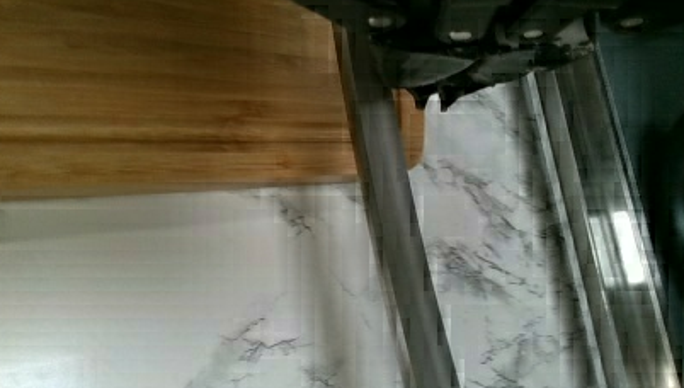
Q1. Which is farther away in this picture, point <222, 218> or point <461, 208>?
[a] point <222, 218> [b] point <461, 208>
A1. b

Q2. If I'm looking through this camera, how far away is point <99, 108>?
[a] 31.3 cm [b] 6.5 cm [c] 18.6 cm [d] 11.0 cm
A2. c

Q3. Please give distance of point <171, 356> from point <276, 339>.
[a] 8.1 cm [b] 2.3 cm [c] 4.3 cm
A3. c

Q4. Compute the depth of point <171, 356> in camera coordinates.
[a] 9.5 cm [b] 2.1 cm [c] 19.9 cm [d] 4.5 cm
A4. c

